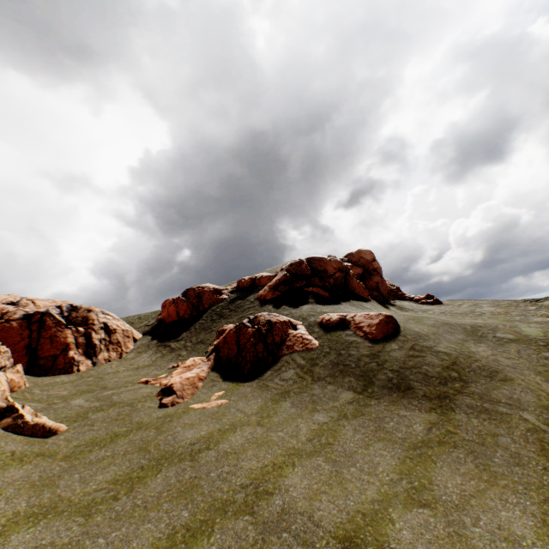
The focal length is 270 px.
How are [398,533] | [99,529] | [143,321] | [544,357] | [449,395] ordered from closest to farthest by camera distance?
[398,533]
[99,529]
[449,395]
[544,357]
[143,321]

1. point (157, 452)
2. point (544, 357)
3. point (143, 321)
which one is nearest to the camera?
point (157, 452)

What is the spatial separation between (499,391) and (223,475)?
11.3m

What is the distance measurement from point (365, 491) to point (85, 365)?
68.7 ft

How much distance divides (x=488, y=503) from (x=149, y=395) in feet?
48.5

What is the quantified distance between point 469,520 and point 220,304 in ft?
81.8

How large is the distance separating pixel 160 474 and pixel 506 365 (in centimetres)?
1562

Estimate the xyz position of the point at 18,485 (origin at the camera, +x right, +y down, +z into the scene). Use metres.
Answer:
(-7.51, 6.17, 8.05)

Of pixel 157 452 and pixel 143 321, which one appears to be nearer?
pixel 157 452

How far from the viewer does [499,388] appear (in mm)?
11570

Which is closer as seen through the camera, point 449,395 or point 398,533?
point 398,533

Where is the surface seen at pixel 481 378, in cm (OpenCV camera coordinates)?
(929, 467, 1231)

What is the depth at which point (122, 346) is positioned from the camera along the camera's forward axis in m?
24.1

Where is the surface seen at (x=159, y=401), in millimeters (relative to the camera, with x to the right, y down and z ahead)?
(-5945, 6613, 14250)

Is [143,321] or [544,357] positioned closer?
[544,357]

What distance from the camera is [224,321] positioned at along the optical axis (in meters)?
25.0

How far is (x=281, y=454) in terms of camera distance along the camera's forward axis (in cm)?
935

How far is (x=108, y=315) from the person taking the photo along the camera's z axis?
24.8 metres

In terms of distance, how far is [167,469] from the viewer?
891 cm

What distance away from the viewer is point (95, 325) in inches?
899

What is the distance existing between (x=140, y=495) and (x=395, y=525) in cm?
684

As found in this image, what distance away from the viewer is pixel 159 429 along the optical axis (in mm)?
11453

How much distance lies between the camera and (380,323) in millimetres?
16844
